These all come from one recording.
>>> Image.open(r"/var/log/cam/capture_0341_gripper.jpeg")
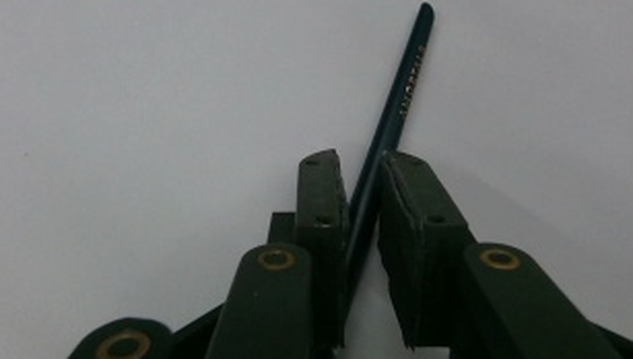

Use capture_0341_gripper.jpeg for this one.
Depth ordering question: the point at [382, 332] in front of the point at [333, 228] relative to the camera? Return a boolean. False
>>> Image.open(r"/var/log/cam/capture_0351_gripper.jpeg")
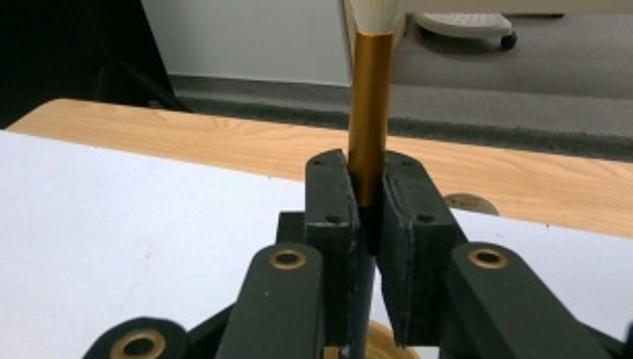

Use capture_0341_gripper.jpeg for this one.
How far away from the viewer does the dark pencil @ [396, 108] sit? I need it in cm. 11.9 centimetres.
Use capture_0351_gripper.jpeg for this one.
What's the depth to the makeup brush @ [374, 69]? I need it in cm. 8.8 centimetres.
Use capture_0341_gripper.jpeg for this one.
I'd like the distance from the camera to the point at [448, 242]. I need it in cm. 7.0 centimetres.
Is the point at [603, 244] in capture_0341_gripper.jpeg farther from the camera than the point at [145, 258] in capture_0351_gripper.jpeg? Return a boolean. False
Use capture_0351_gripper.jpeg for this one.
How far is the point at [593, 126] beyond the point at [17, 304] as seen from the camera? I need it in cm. 98.5 centimetres.
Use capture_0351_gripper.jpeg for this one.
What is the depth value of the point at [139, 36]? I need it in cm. 145.3 centimetres.
